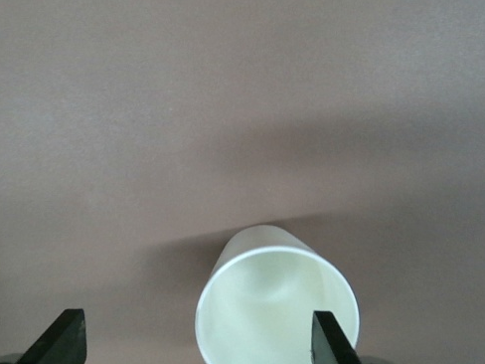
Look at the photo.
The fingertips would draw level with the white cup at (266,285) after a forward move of 9.4 cm.
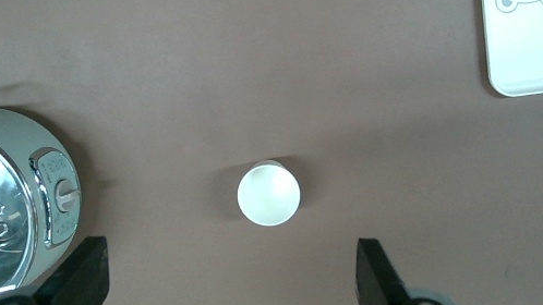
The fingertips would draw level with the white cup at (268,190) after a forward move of 36.9 cm.
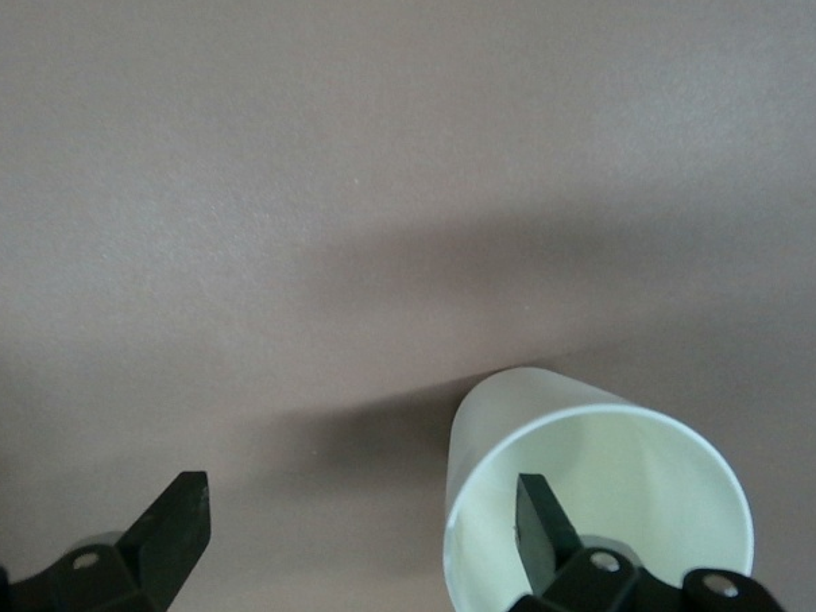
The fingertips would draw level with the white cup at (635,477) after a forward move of 1.7 cm.
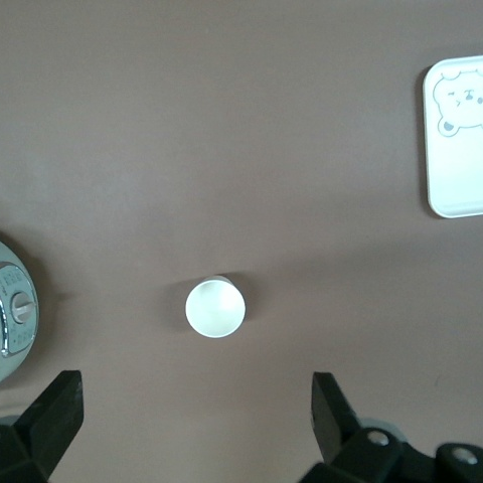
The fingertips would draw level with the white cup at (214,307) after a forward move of 35.4 cm.
